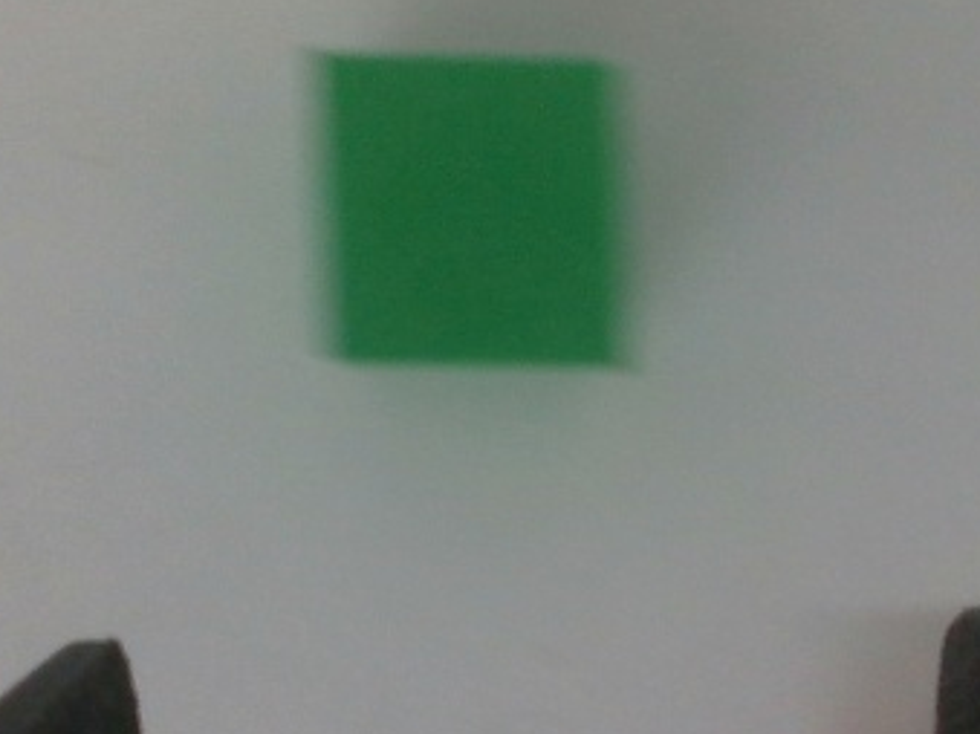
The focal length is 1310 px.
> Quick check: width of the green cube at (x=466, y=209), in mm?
49
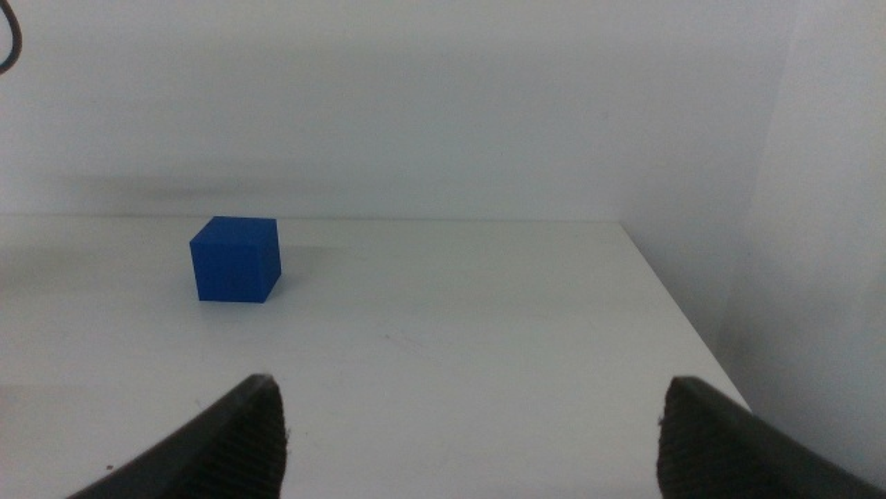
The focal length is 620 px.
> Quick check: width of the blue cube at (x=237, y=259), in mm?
70
